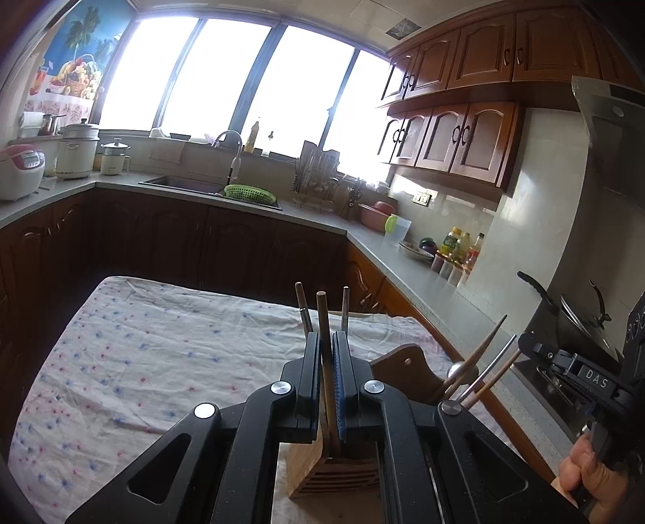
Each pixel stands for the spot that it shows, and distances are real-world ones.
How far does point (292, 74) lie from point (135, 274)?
172.6 cm

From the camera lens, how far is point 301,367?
94 millimetres

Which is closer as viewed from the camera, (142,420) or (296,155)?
(142,420)

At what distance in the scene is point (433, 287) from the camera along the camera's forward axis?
850mm

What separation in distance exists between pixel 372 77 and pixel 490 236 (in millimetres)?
1660

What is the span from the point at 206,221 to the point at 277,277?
472mm

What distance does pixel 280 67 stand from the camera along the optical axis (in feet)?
4.725

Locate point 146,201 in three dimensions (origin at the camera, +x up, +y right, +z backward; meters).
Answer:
(0.305, -0.849, -0.959)

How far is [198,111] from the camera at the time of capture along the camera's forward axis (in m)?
1.426

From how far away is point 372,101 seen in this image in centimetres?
170.4

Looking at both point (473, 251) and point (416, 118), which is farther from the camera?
point (416, 118)

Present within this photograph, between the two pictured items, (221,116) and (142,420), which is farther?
(221,116)

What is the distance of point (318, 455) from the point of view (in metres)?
0.130

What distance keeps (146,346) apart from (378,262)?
82.6 cm

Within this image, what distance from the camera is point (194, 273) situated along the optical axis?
1168mm

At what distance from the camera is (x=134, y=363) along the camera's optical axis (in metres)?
0.248

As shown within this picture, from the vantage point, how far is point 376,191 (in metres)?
1.853

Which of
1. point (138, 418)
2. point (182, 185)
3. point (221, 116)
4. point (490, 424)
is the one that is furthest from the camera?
point (221, 116)

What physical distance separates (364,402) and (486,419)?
1.562ft

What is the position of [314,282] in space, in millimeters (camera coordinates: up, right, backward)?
(-110, -46, -1354)

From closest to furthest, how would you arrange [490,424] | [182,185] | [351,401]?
1. [351,401]
2. [490,424]
3. [182,185]

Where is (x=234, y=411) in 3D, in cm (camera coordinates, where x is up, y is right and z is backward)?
(-4.8, -2.9, -6.7)

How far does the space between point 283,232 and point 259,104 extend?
1.104m
